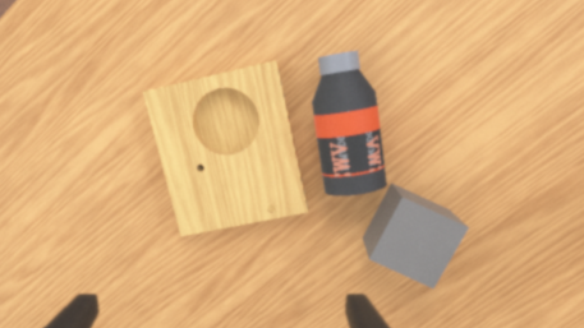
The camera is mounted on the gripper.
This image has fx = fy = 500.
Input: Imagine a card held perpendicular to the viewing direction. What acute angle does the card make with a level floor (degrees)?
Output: 9
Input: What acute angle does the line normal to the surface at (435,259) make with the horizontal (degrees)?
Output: 90
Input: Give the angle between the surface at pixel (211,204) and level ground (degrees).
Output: 0
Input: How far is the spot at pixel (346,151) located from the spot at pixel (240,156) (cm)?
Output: 8.8
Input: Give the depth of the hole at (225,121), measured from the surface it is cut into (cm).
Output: 1.5
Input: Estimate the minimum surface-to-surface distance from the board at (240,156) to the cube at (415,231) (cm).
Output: 5.2
